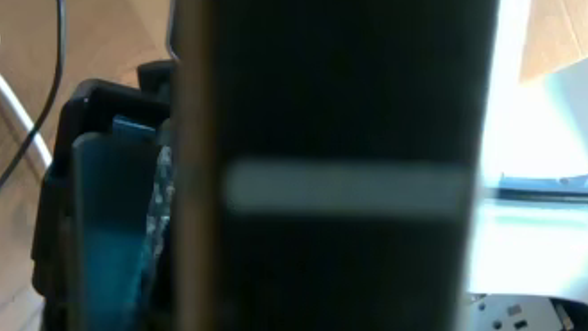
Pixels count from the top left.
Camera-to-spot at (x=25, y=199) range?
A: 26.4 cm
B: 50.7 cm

B

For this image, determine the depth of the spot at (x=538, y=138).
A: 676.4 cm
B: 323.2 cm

B

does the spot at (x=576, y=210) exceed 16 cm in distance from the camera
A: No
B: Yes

B

